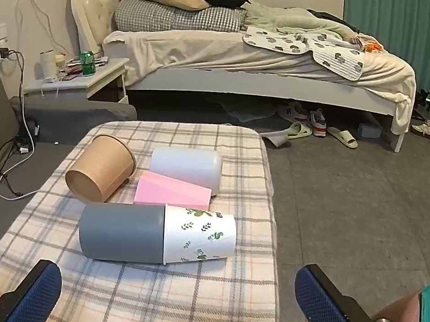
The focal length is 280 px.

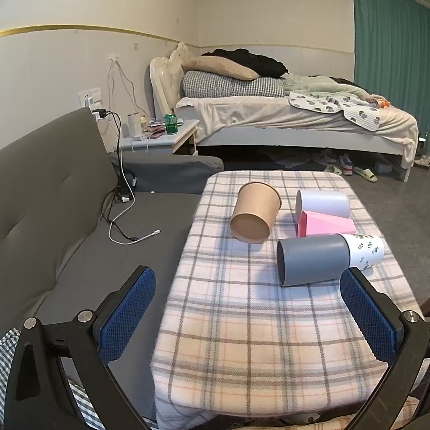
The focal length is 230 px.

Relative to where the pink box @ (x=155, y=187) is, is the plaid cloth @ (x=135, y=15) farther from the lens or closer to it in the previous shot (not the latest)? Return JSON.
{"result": "farther"}

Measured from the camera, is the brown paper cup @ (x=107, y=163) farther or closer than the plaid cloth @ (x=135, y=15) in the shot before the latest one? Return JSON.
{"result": "closer"}

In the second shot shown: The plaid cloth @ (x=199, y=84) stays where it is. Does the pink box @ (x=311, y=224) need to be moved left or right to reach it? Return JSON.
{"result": "left"}

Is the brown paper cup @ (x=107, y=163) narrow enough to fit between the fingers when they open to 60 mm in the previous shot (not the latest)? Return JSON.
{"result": false}

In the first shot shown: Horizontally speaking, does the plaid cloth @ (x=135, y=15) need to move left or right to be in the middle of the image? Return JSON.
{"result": "right"}

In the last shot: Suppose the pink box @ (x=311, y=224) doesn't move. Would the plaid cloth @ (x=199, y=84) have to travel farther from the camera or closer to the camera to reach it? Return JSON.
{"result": "closer"}

